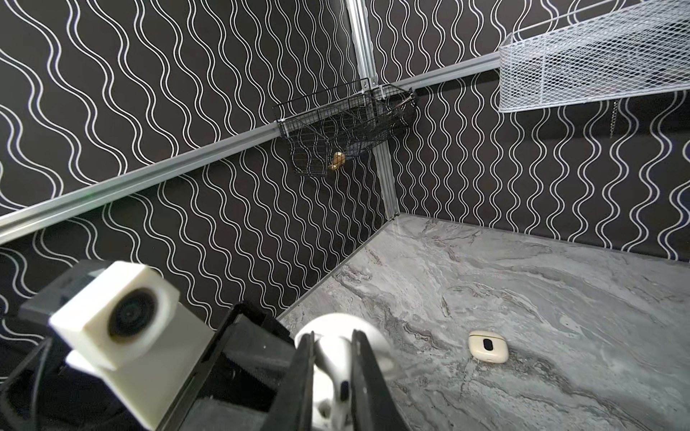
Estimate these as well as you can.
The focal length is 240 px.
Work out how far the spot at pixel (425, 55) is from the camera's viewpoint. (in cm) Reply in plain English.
From where the picture was taken, the spot at pixel (425, 55) is about 63.1cm away.

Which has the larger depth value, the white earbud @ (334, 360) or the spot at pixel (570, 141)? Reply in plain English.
Between the white earbud @ (334, 360) and the spot at pixel (570, 141), the more distant from the lens is the spot at pixel (570, 141).

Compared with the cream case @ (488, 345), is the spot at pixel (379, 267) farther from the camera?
Yes.

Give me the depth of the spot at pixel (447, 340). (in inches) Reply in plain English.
The spot at pixel (447, 340) is at a depth of 16.8in.

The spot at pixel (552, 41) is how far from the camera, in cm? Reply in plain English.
The distance between the lens and the spot at pixel (552, 41) is 38.7cm.

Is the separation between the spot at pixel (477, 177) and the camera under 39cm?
No.

